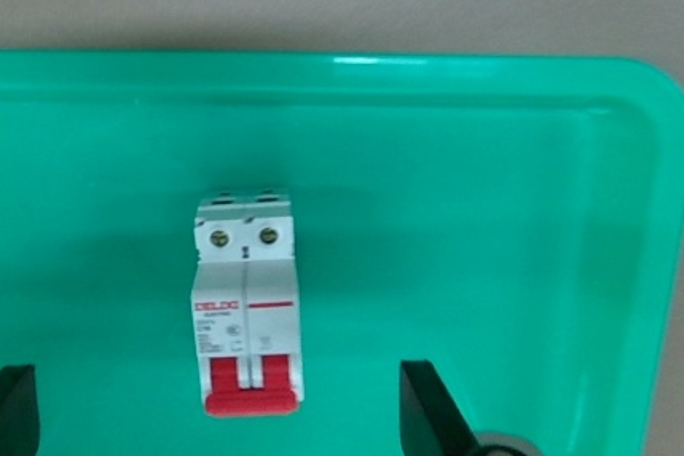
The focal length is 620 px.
Q1. Relative to my fingertips, how far to the side is the green tray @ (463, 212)? Round it.
A1. 4 inches to the right

Q2. How far is it from the fingertips to the white-grey breaker? Round it.
A2. 2 inches

Q3. Which way in the onboard image, up or down, gets the tool pointing at the green tray?
A3. up

